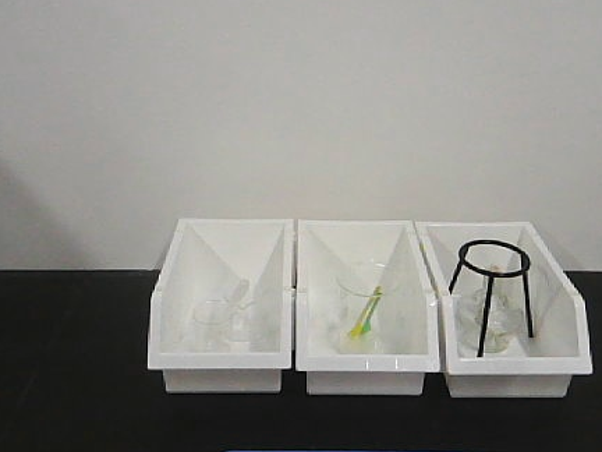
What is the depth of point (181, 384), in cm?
76.5
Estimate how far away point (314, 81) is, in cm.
90.1
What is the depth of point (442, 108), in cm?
91.0
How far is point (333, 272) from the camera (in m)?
0.936
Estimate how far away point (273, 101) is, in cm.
91.5
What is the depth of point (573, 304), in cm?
76.5
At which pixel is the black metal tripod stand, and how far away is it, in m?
(463, 249), 0.909 m
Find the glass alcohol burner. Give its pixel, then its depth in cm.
(471, 285), 93.9 cm
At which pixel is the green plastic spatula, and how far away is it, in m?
(367, 328), 0.843 m
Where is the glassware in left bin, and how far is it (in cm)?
(236, 327), 87.6 cm
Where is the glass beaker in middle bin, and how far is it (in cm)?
(364, 321), 83.7 cm
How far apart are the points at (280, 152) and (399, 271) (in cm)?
22.8
